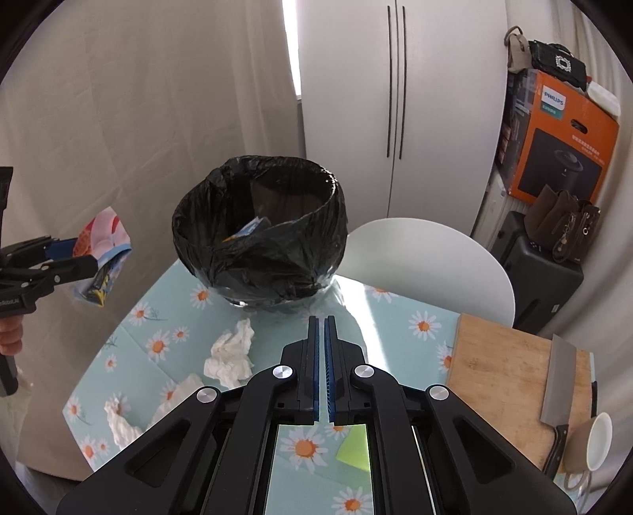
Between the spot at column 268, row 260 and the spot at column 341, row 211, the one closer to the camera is the spot at column 268, row 260.
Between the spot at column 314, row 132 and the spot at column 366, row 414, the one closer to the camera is the spot at column 366, row 414.
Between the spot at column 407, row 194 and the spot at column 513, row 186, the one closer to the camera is the spot at column 513, row 186.
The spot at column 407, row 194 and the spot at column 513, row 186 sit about sixty centimetres from each other.
